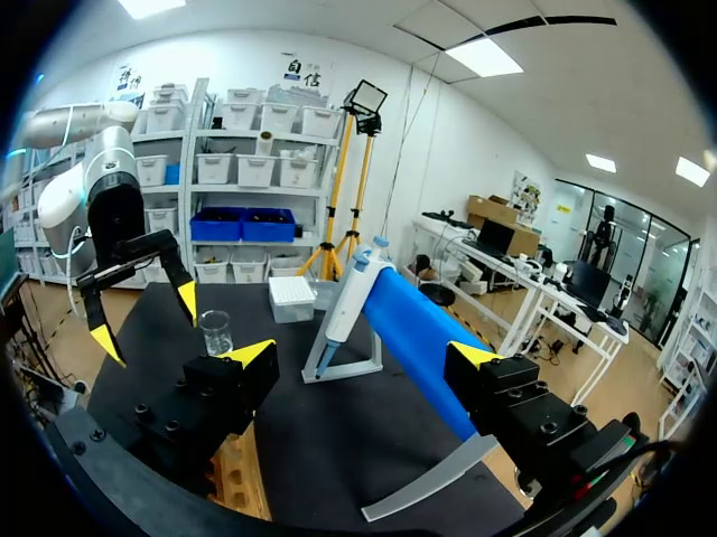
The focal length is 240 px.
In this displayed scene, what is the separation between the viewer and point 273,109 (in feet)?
4.605

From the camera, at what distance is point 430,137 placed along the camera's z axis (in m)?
2.500

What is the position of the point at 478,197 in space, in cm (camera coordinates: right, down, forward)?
(156.0, -87.2, 284.3)

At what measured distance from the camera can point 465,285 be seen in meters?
2.717

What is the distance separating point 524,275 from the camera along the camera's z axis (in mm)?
1361

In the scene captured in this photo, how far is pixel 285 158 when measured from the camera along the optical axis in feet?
5.028

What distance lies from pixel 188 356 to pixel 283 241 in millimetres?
1476

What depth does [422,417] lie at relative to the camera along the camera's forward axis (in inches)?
13.81

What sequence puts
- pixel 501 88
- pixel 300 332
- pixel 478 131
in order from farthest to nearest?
pixel 478 131, pixel 501 88, pixel 300 332

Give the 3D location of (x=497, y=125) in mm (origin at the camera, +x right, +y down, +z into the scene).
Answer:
(2106, -2132, 2808)

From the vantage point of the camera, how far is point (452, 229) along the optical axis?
2049mm

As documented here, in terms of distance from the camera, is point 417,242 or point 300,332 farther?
point 417,242

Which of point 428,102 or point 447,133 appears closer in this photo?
point 428,102

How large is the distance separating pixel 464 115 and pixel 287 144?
7.734 feet

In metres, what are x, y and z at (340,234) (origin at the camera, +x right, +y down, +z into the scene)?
(-0.247, -0.293, 2.488)

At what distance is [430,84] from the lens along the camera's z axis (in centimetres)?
221.1

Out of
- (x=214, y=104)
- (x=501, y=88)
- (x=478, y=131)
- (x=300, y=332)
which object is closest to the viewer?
(x=300, y=332)

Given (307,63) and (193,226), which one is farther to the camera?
(307,63)

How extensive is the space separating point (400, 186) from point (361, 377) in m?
2.479

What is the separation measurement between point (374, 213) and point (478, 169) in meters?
1.792

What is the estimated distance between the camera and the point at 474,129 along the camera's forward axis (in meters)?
2.678

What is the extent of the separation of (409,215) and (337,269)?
4.393 feet

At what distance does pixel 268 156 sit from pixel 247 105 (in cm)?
49.5
